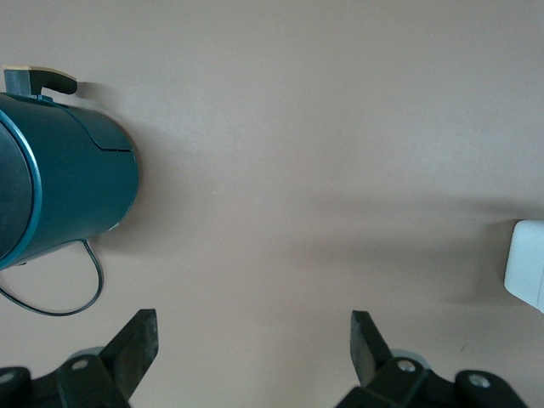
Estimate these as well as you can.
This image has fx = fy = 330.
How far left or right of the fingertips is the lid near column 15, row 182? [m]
Roughly 0.268 metres to the left.
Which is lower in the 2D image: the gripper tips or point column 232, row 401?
In the 2D image, point column 232, row 401 appears lower than the gripper tips.
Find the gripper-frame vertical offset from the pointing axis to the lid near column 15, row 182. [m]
It's 0.073 metres up in the gripper's frame.
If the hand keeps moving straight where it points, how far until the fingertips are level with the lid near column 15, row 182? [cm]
19.2 centimetres from the fingertips.
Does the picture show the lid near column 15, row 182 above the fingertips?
Yes.
